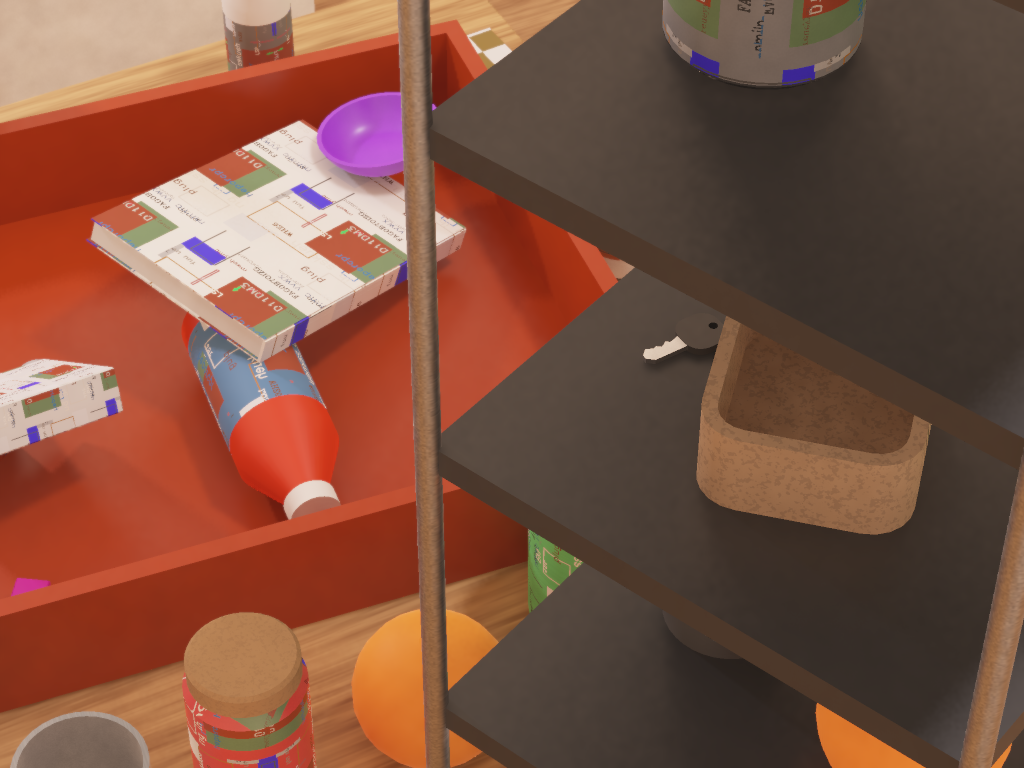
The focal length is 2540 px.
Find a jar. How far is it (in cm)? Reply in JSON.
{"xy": [248, 695], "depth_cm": 118.1}
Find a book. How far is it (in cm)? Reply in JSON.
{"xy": [268, 240], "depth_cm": 152.4}
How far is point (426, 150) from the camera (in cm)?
91.0
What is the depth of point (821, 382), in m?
1.045
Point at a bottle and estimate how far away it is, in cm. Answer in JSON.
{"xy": [268, 419], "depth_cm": 142.9}
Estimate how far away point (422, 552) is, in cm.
106.2
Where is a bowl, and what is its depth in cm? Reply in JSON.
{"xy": [365, 135], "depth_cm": 163.1}
